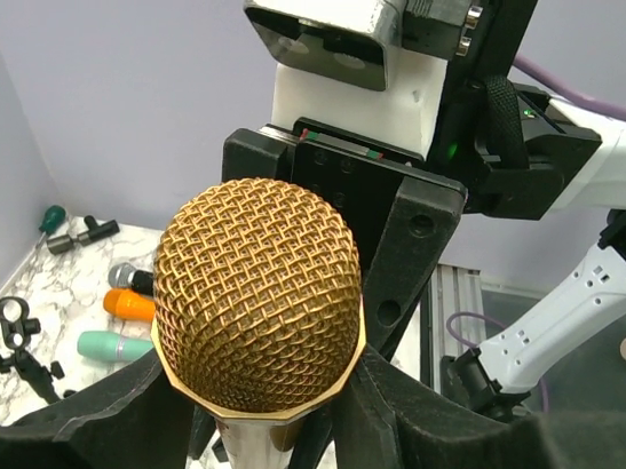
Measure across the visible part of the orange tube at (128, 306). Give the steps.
Actual size ≈ 4.6 cm
Edge pixels: (127, 319), (130, 291)
Size in the image = √((130 - 127)² + (319 - 291)²) = 28 px
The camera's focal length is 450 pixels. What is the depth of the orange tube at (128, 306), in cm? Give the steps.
Depth = focal length × actual size / size in the image = 450 × 4.6 / 28 = 73.9 cm
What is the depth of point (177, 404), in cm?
11.1
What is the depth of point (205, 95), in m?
0.69
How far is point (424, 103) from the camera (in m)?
0.15
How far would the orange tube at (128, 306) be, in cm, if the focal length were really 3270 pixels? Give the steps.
Depth = focal length × actual size / size in the image = 3270 × 4.6 / 28 = 537.2 cm
